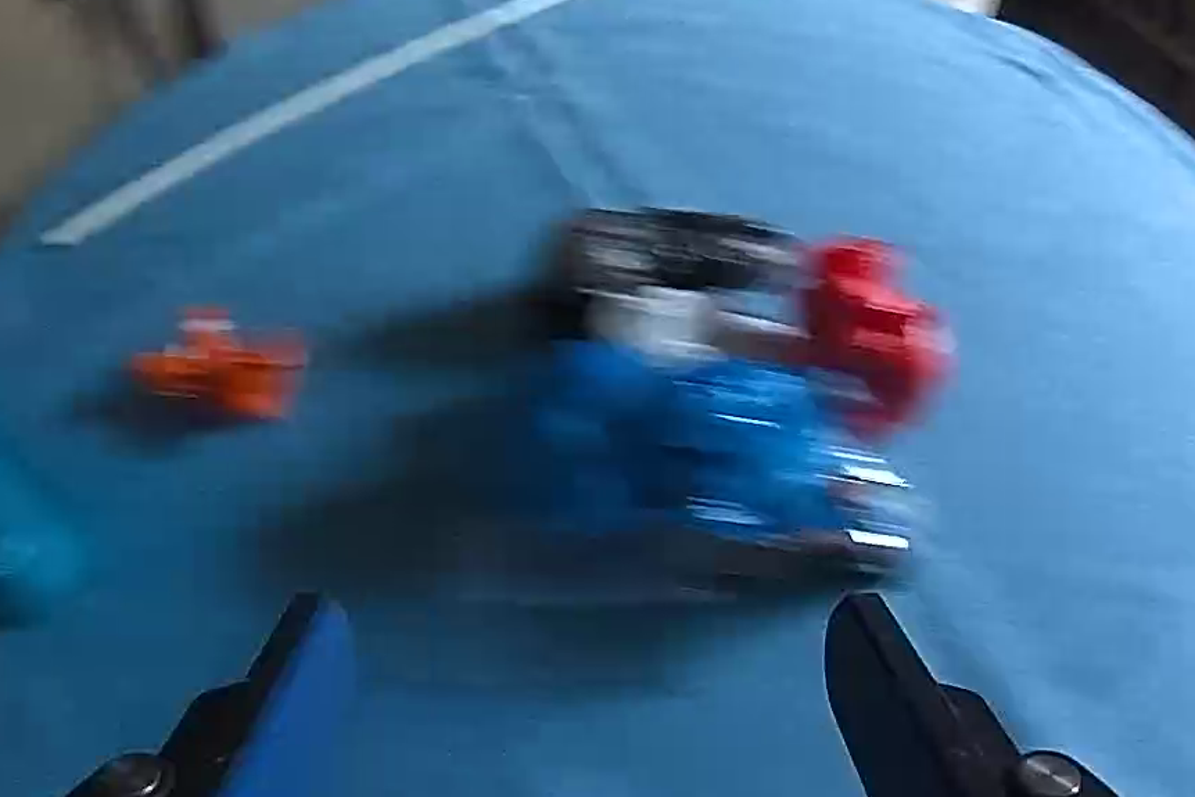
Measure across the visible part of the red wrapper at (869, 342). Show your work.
Physical size ≈ 7.8 cm
Endpoints: (803, 249), (917, 409)
Size in the image = √((917 - 803)² + (409 - 249)²) = 196 px
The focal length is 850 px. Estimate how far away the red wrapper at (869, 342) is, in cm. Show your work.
Depth = focal length × physical size / size in the image = 850 × 7.8 / 196 = 33.8 cm
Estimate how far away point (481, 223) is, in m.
0.448
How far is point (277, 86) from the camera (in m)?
0.581
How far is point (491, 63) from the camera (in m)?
0.578
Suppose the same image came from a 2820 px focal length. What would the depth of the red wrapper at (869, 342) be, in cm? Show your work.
Depth = focal length × physical size / size in the image = 2820 × 7.8 / 196 = 112.2 cm
